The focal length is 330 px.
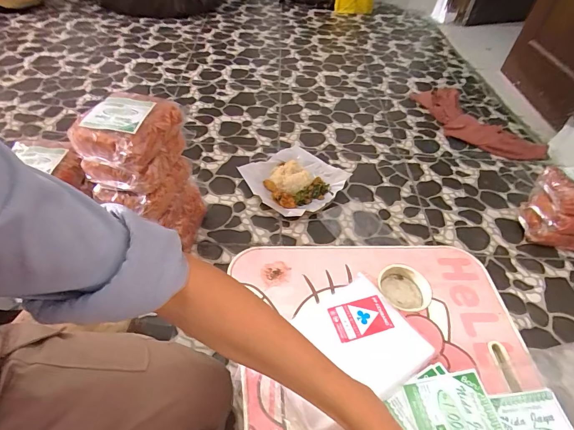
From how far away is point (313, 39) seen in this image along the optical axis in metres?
1.445

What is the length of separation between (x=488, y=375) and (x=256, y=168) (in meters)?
0.700

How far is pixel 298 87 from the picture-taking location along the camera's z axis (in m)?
1.250

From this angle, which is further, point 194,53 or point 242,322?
point 194,53

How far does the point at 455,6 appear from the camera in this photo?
5.052ft

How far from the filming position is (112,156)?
50.7 centimetres

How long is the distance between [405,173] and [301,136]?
0.346 m

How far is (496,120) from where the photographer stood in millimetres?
1180

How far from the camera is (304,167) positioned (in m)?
0.957

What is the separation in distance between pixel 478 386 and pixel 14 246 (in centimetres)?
45.5

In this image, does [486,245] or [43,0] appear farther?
[43,0]

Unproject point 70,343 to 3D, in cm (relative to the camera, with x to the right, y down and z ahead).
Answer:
(-27.2, 16.2, 41.8)

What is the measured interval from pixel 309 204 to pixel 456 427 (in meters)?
0.602

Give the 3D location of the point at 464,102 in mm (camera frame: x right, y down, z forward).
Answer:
(658, -419, 1220)

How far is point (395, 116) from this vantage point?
117.0 centimetres

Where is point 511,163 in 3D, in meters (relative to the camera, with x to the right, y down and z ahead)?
(0.697, -0.159, 1.020)

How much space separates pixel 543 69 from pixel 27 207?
1.521 metres

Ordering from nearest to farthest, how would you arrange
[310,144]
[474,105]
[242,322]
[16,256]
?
1. [16,256]
2. [242,322]
3. [310,144]
4. [474,105]

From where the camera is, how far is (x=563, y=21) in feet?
3.608

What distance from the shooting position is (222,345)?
0.965ft

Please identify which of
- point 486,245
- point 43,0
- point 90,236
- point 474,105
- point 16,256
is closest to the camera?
point 16,256

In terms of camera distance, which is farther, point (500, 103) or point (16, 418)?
point (500, 103)

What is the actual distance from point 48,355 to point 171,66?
110.1 centimetres
